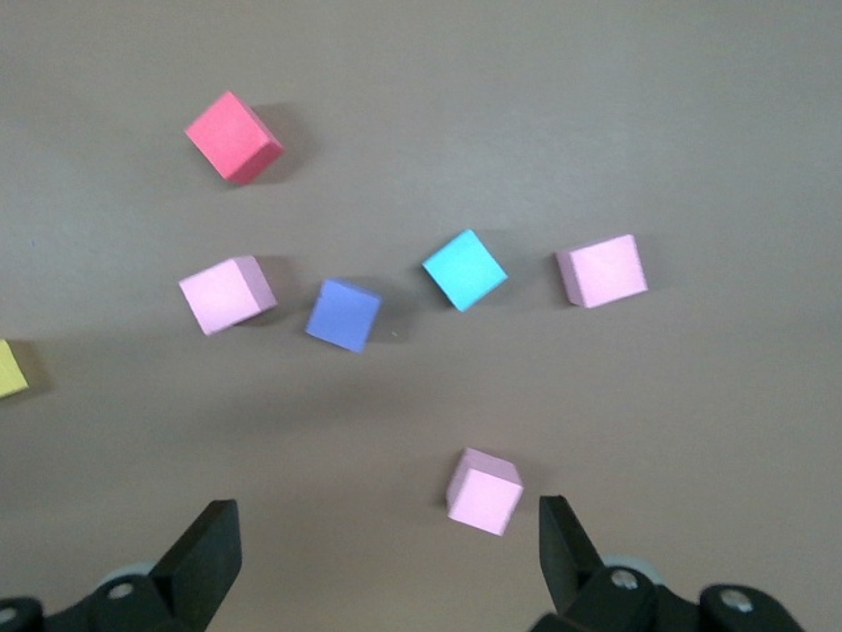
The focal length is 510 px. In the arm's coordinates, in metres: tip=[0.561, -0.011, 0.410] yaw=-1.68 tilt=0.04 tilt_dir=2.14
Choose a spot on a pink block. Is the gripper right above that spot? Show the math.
Pink block: at (229, 132)
Going straight down, the gripper lands at: (422, 319)
Gap right in the image ≈ -0.182 m
Gap up in the image ≈ 0.192 m
Image right, in the arm's axes = (cos(yaw), sin(yaw)) = (cos(-1.68), sin(-1.68)) = (-0.109, -0.994)
Image up, in the arm's axes = (-sin(yaw), cos(yaw)) = (0.994, -0.109)
Move = gap right * image right + gap up * image up = -0.182 * (-0.109, -0.994) + 0.192 * (0.994, -0.109) = (0.211, 0.160) m
Target = tip + move = (0.561, -0.011) + (0.211, 0.160) = (0.772, 0.149) m
Distance to move = sqrt(0.211^2 + 0.160^2) = 0.265 m
Lined up (within 0.02 m)? 0.265 >= 0.02, so no
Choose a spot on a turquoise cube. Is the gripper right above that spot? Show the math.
Turquoise cube: at (463, 269)
Going straight down, the gripper lands at: (422, 319)
Gap right in the image ≈ 0.043 m
Gap up in the image ≈ 0.059 m
Image right, in the arm's axes = (cos(yaw), sin(yaw)) = (cos(-1.68), sin(-1.68)) = (-0.109, -0.994)
Image up, in the arm's axes = (-sin(yaw), cos(yaw)) = (0.994, -0.109)
Move = gap right * image right + gap up * image up = 0.043 * (-0.109, -0.994) + 0.059 * (0.994, -0.109) = (0.054, -0.049) m
Target = tip + move = (0.561, -0.011) + (0.054, -0.049) = (0.615, -0.060) m
Distance to move = sqrt(0.054^2 + (-0.049)^2) = 0.073 m
Lined up (within 0.02 m)? 0.073 >= 0.02, so no
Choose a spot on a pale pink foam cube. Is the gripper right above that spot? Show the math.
Pale pink foam cube: at (229, 292)
Going straight down, the gripper lands at: (422, 319)
Gap right in the image ≈ -0.191 m
Gap up in the image ≈ 0.037 m
Image right, in the arm's axes = (cos(yaw), sin(yaw)) = (cos(-1.68), sin(-1.68)) = (-0.109, -0.994)
Image up, in the arm's axes = (-sin(yaw), cos(yaw)) = (0.994, -0.109)
Move = gap right * image right + gap up * image up = -0.191 * (-0.109, -0.994) + 0.037 * (0.994, -0.109) = (0.058, 0.186) m
Target = tip + move = (0.561, -0.011) + (0.058, 0.186) = (0.619, 0.175) m
Distance to move = sqrt(0.058^2 + 0.186^2) = 0.195 m
Lined up (within 0.02 m)? 0.195 >= 0.02, so no
